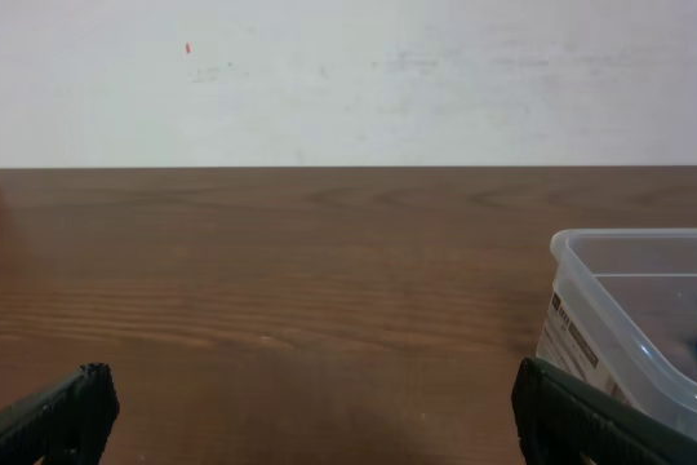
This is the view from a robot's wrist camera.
How far across, left or right, is the container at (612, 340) from the jaws?
(1) left: 0.149m
(2) right: 0.149m
Answer: 2
Distance the end effector must still advance to draw level with the container?
(1) 0.086m
(2) 0.188m
(3) 0.040m
Answer: 1
